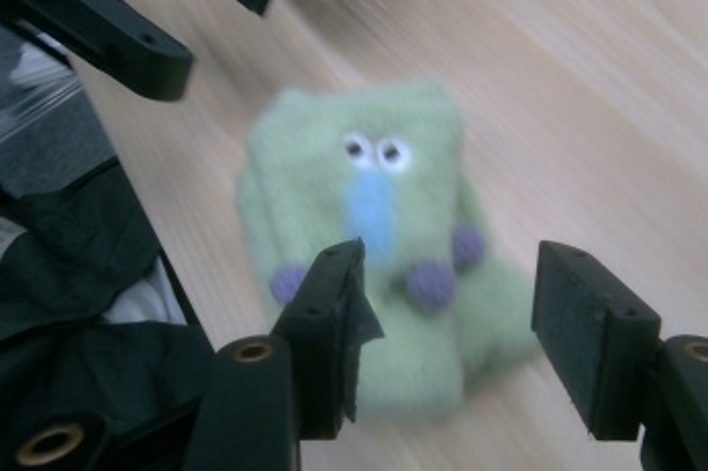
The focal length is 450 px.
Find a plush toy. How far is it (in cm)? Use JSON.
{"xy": [351, 176], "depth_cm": 13.3}
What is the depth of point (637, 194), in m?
0.17
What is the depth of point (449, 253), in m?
0.14
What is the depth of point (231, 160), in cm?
20.5
